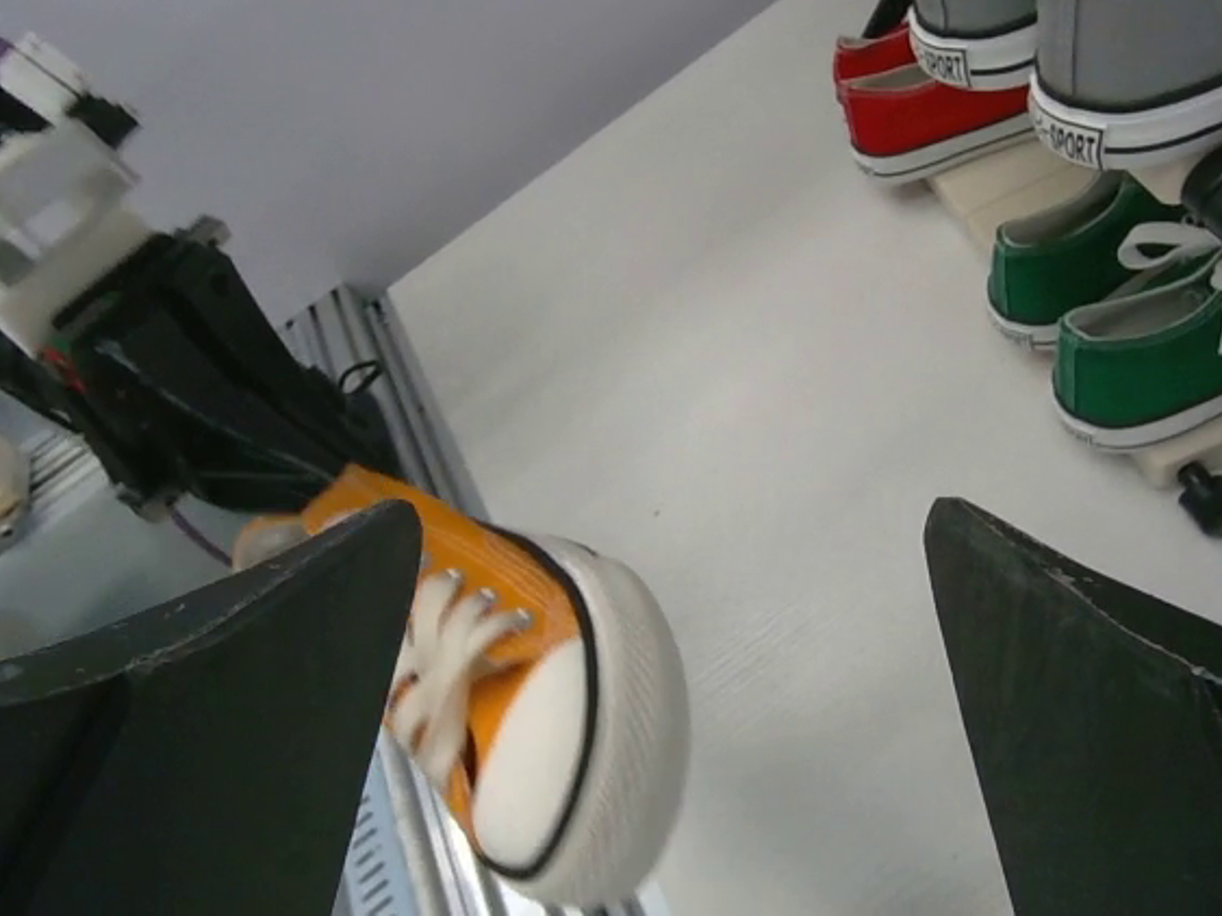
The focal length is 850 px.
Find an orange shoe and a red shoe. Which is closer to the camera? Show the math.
Orange shoe: at (541, 689), depth ≈ 22.1 cm
Red shoe: at (917, 124), depth ≈ 58.3 cm
Depths: 22.1 < 58.3
Answer: orange shoe
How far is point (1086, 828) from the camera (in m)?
0.09
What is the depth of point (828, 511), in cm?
51.7
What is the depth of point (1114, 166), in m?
0.27
